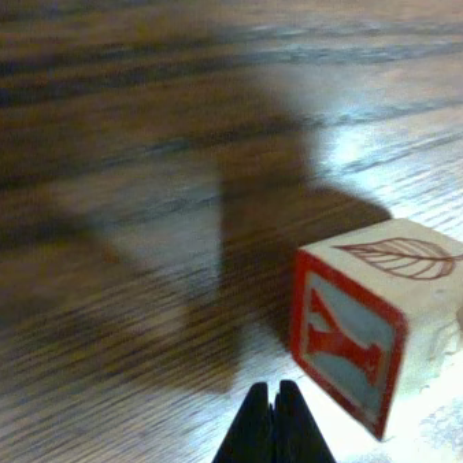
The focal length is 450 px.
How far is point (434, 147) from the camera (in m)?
0.103
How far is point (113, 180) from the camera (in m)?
0.063
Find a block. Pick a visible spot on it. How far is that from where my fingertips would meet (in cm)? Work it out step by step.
Where the fingertips would meet: at (274, 405), depth ≈ 9.5 cm
Block: at (388, 278), depth ≈ 8.0 cm
Ahead = object depth - fingertip depth = 8.0 - 9.5 = -1.5 cm
Right of the fingertips ≈ 2.1 cm
Down from the fingertips ≈ -2.8 cm
Distance = √(ahead² + right² + down²) = √((-1.5)² + 2.1² + (-2.8)²) = 3.8 cm
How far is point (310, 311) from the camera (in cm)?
9.0
